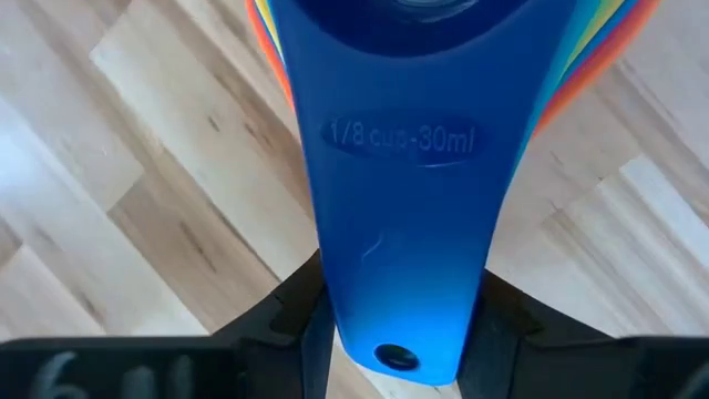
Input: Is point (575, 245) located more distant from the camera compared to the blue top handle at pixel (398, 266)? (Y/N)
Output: Y.
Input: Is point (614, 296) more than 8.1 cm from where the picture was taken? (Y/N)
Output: Y.
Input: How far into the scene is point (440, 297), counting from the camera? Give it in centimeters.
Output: About 7.3 cm from the camera.
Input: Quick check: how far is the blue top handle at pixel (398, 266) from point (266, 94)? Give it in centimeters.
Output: I get 9.6 cm.
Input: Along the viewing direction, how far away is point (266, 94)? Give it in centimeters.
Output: 13.7 cm or so.
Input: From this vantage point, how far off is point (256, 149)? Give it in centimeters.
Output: Somewhere near 14.2 cm.
